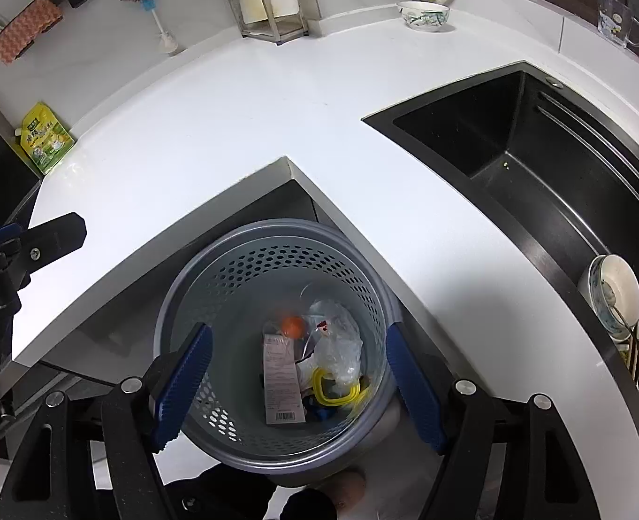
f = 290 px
From this vantage point, how far off is the deep black sink at pixel (532, 146)? No need to be exact. around 424 mm
How far off is the spot at pixel (308, 317) from whoever took this picture? No need to be exact. around 506 mm
How far is the spot at pixel (177, 374) to the deep black sink at pixel (532, 146)? No need to be exact. around 640 mm
If you measured from the camera, how much farther would the spot at pixel (178, 457) be than the spot at pixel (529, 235)? No need to be exact. around 620 mm
